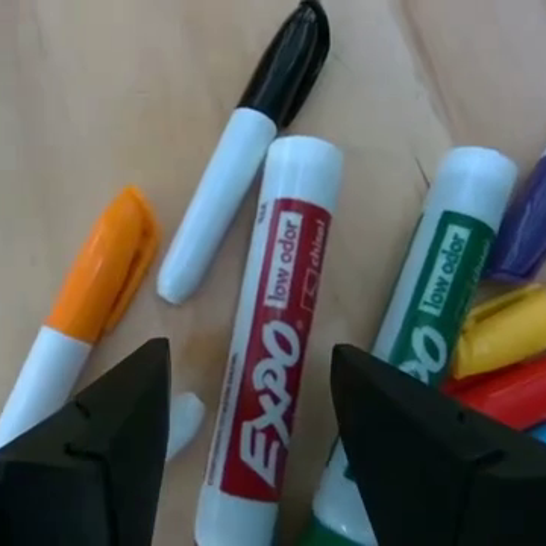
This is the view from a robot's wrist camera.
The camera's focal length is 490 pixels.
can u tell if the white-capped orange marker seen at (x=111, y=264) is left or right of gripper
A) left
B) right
A
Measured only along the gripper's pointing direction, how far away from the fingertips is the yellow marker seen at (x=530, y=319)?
0.3 inches
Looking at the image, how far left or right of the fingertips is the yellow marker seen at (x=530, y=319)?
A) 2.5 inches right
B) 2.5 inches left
A
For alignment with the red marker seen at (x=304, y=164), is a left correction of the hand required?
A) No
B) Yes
A
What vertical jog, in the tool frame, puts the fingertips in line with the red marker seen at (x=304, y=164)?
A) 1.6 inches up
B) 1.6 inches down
A
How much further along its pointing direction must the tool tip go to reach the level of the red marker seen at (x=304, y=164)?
0.7 inches
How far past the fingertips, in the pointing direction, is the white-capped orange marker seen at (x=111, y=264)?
0.5 inches
